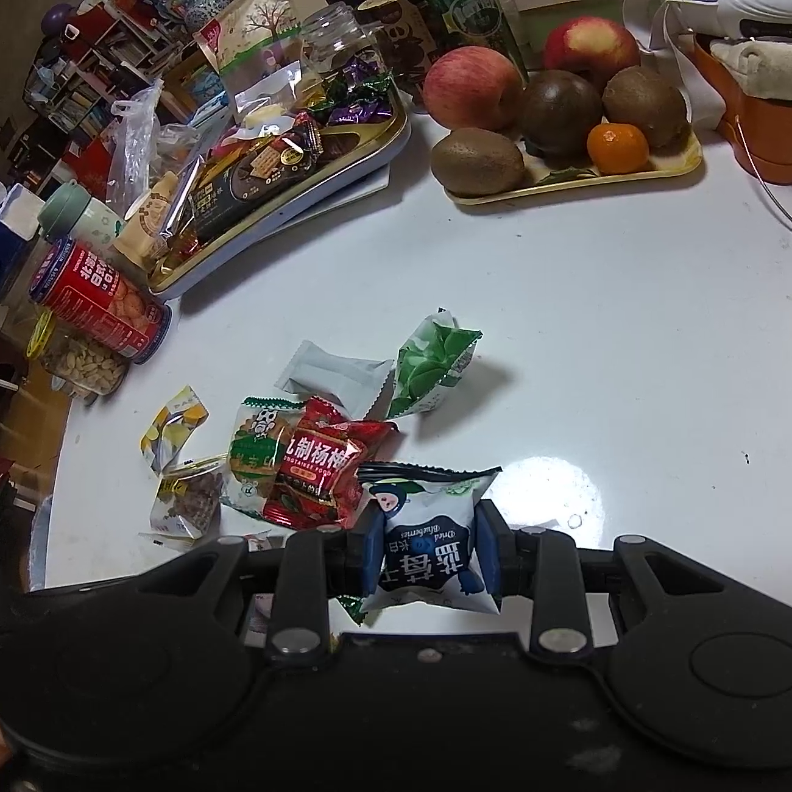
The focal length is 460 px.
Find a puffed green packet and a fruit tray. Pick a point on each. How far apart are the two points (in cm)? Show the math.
Puffed green packet: pixel (433, 359), depth: about 23.1 cm
Fruit tray: pixel (677, 161), depth: about 24.6 cm
Offset in the image plane: about 21.8 cm
Depth offset = 24.6 - 23.1 = 1.5 cm
Distance = sqrt(offset in the image plane^2 + depth offset^2) = sqrt(21.8^2 + 1.5^2) = 21.9 cm
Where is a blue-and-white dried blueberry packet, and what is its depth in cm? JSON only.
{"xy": [429, 565], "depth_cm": 11.9}
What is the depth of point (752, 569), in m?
0.155
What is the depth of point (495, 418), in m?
0.239
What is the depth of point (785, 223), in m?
0.204
